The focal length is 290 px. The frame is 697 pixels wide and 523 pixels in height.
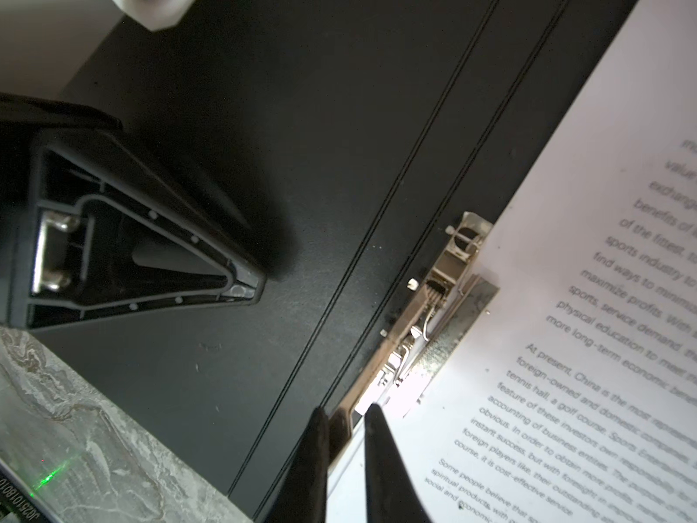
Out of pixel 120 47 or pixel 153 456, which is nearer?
pixel 120 47

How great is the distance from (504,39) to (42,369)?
0.32 m

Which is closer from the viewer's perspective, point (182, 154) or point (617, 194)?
point (617, 194)

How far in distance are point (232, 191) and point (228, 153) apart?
0.02m

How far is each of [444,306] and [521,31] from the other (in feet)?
0.31

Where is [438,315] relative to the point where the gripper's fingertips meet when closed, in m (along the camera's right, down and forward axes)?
(0.040, -0.028, 0.028)

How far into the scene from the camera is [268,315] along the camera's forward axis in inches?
5.73

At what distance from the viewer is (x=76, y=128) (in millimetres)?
92

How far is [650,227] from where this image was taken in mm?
99

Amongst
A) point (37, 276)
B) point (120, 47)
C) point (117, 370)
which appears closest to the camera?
point (37, 276)

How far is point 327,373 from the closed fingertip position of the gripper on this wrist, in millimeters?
50

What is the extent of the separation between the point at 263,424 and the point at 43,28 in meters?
0.23

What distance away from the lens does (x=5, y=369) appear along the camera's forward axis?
216 mm

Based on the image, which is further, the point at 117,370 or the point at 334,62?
the point at 117,370

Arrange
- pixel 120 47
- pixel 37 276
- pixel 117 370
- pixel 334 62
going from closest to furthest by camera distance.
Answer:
1. pixel 37 276
2. pixel 334 62
3. pixel 120 47
4. pixel 117 370

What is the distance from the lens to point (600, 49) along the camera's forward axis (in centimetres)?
9.3

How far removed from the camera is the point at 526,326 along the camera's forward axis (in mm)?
115

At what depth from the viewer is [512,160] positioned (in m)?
0.11

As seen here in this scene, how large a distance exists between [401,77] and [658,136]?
3.34 inches

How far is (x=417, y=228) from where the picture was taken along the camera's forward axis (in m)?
0.12

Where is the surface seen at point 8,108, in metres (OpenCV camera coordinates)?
(-0.098, -0.042, 0.082)

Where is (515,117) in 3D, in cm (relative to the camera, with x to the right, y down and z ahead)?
(5.9, -4.8, 10.3)

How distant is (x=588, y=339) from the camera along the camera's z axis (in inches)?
4.34

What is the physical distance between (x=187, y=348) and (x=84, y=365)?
0.290 ft

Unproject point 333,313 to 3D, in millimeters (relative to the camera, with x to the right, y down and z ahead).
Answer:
(-7, 23, 137)

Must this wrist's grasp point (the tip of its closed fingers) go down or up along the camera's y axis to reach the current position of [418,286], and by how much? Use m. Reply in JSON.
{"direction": "up", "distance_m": 0.039}

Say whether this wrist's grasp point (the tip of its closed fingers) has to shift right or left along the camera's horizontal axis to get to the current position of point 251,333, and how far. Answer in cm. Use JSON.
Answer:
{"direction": "left", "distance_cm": 4.7}
